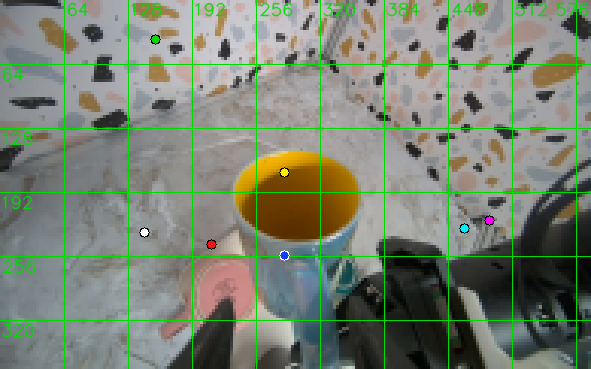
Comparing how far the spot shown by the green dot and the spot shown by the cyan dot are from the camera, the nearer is the spot shown by the green dot.
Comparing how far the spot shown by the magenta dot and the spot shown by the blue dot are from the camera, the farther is the spot shown by the magenta dot.
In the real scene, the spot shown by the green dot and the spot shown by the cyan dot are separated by 86.0 cm, point to point.
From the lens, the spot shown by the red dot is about 37.8 cm away.
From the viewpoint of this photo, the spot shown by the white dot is 35.3 cm away.
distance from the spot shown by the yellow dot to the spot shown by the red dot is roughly 27.6 cm
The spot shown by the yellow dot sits 16.4 cm from the camera.
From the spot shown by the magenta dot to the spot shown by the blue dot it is 84.7 cm.
